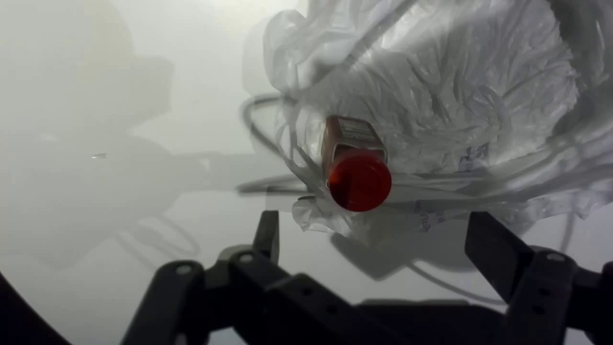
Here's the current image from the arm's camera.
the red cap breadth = 4 centimetres
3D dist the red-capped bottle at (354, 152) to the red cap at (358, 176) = 2 centimetres
